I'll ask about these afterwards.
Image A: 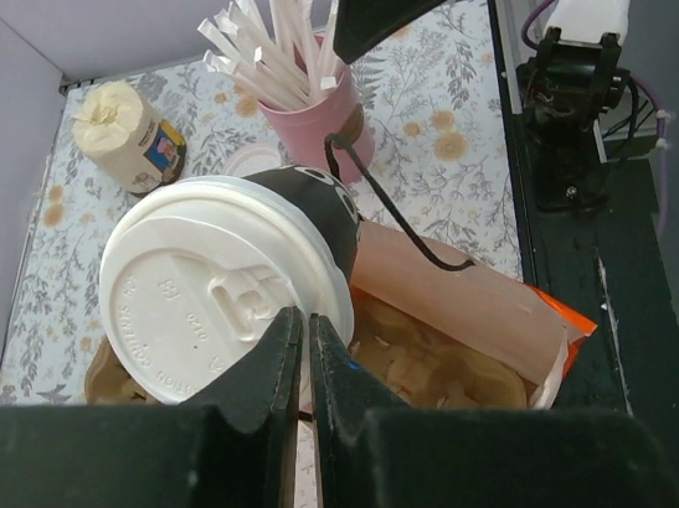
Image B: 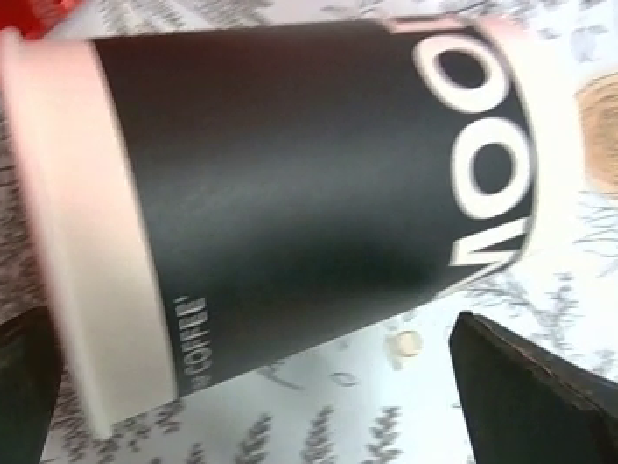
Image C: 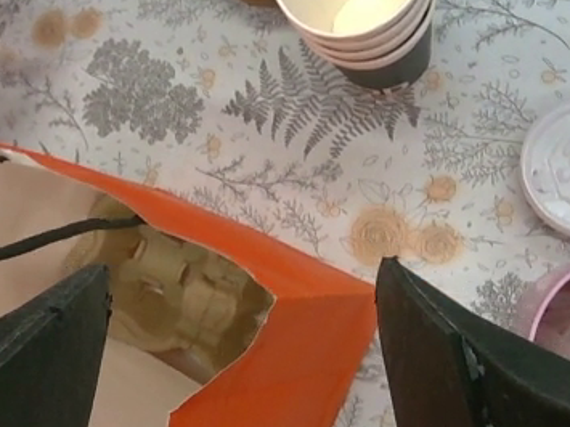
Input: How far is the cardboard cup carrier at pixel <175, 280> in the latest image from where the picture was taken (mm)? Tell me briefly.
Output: The depth is 472 millimeters.
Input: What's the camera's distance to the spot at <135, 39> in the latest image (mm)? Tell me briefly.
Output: 550 millimeters, roughly.
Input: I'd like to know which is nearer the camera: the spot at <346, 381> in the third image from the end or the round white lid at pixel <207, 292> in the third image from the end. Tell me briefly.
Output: The spot at <346, 381> in the third image from the end is nearer.
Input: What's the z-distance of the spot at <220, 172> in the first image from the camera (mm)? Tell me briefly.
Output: It's 685 millimeters away.
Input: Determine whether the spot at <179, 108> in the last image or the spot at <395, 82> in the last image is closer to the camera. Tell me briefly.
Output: It looks like the spot at <395, 82> in the last image is nearer.
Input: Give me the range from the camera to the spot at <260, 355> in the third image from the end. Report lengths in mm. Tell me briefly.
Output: I'd estimate 102 millimeters.
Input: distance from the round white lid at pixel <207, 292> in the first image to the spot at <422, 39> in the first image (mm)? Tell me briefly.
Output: That's roughly 631 millimeters.
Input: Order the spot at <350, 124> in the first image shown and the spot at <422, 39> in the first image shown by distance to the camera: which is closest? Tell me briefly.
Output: the spot at <350, 124> in the first image shown
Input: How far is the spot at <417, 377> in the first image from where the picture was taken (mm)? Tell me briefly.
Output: That's 460 millimeters.
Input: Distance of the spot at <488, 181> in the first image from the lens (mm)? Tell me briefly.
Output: It's 578 millimeters away.
